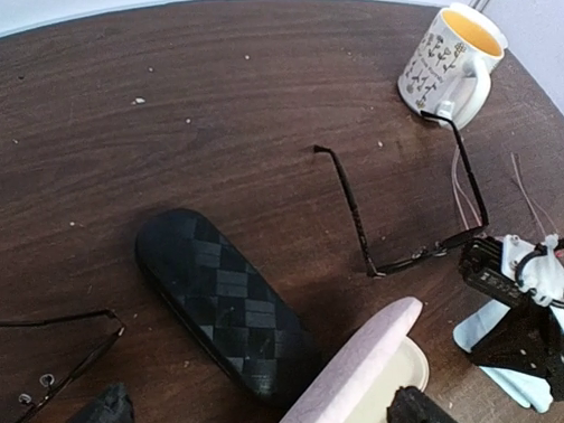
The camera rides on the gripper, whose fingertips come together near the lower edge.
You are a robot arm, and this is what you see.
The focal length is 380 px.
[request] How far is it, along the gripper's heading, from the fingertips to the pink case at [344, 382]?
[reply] 0.069 m
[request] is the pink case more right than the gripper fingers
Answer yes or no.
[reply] Yes
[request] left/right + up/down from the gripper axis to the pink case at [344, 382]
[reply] Right by 0.044 m, down by 0.071 m
